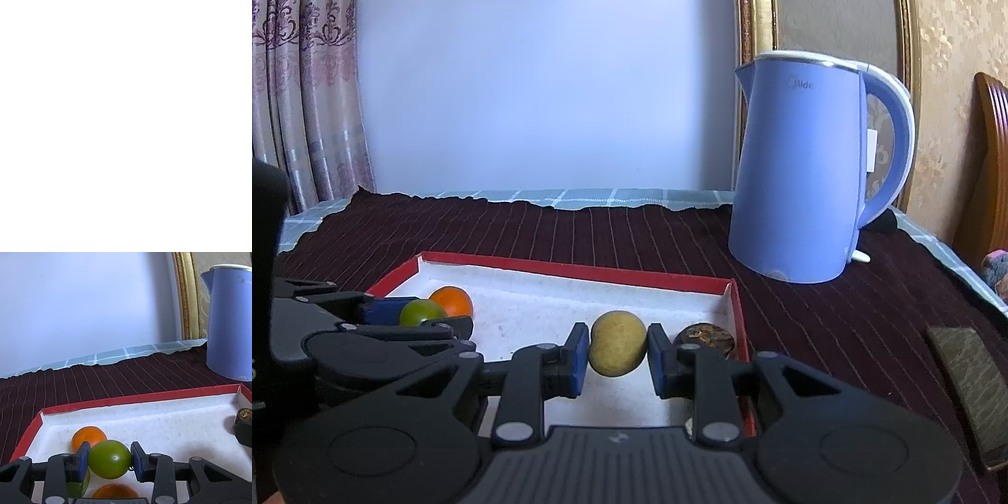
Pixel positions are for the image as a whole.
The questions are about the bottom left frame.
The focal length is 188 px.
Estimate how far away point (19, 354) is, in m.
0.835
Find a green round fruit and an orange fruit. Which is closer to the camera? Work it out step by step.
Green round fruit: at (109, 459), depth ≈ 12.7 cm
Orange fruit: at (88, 436), depth ≈ 21.0 cm
Compare the depths: 12.7 < 21.0
Closer to the camera: green round fruit
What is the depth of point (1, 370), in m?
0.884
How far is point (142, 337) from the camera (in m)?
0.771
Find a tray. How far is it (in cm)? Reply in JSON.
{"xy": [162, 420], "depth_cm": 25.8}
